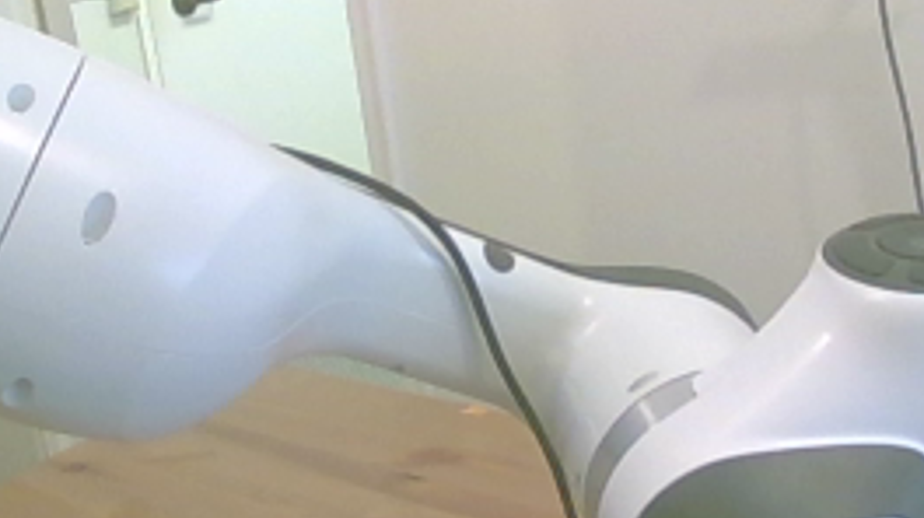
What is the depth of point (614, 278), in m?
0.557
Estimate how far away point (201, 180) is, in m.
0.382
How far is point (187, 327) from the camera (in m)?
0.379
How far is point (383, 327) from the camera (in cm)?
51.3
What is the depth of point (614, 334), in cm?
52.5
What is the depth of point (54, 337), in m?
0.367
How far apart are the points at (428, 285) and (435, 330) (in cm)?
1.9
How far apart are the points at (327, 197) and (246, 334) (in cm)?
6.9
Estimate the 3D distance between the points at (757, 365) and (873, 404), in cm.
3.8
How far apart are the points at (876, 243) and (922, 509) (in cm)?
8.6
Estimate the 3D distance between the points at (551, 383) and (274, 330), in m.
0.153
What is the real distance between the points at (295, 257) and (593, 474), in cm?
14.0
